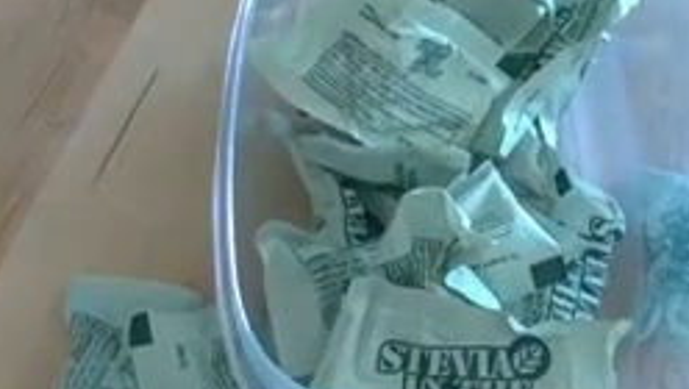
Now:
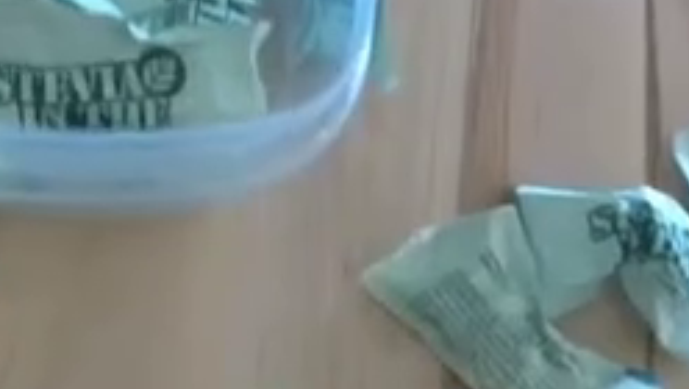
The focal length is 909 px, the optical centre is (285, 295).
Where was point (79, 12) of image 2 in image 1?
[469, 306]
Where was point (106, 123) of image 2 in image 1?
out of view
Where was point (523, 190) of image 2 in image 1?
out of view
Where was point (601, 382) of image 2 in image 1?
out of view
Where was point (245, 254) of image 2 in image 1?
out of view
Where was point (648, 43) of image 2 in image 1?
out of view
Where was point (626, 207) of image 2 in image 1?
out of view
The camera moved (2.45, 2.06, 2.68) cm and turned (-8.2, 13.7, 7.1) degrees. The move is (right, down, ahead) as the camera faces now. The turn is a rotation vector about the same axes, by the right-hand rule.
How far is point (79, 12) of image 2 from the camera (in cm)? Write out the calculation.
Same point in image 1: (469, 306)
Lens distortion: small
Without the rotation = (469, 306) rotated by (8.2, -13.7, -7.1) degrees = (242, 167)
Disparity in x = 242 - 79 = 163 px
Pixels from centre = 242 - 285 = -43 px
Depth = (focal length * move right - pixels from centre * move ahead) / disparity = (909 * 2.45 - (-43) * 2.68) / 163 = (2227.05 - (-115.24)) / 163 = 2342.29 / 163 = 14.4 cm
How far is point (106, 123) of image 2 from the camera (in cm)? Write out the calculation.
Same point in image 1: out of view, so can't triangulate
Estimated depth ≈ 15.1 cm
